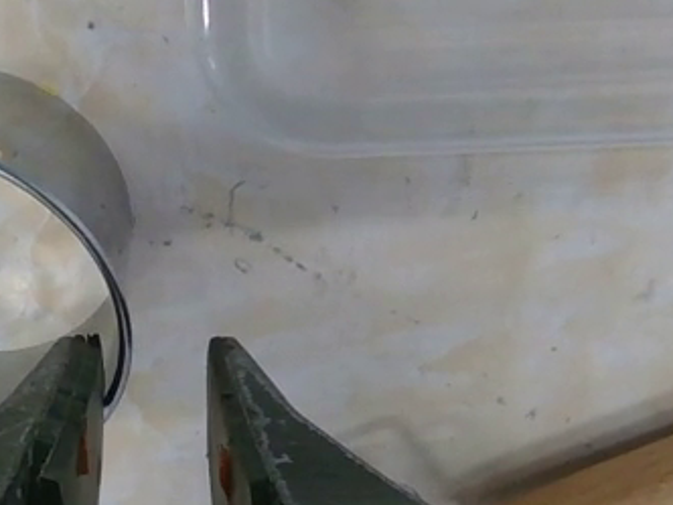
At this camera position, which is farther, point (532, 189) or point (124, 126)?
point (532, 189)

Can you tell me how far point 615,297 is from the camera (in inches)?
7.72

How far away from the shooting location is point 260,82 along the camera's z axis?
15.8 cm

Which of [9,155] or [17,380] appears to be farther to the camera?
[17,380]

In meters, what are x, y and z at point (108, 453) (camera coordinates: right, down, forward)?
(-0.054, 0.047, 0.201)

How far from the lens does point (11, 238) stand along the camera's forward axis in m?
0.166

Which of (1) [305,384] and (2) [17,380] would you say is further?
(1) [305,384]

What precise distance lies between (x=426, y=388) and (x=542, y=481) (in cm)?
4.3

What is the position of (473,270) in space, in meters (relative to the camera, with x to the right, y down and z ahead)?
(0.027, 0.004, 0.187)

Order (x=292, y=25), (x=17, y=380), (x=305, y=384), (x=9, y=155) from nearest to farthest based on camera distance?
1. (x=9, y=155)
2. (x=292, y=25)
3. (x=17, y=380)
4. (x=305, y=384)

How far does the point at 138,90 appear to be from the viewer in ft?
0.506

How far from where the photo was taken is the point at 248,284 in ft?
0.593

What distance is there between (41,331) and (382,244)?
0.073m

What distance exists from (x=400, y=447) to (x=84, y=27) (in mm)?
121

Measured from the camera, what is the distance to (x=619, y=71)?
168mm

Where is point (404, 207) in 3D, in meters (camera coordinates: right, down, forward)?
(0.012, -0.009, 0.176)

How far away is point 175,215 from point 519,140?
0.066 metres

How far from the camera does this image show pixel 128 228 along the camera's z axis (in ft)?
0.538

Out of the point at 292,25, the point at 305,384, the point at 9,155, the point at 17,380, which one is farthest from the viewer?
the point at 305,384

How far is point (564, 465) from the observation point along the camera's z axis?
222 mm

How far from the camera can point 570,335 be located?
0.656 feet

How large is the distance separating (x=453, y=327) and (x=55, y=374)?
0.328 ft
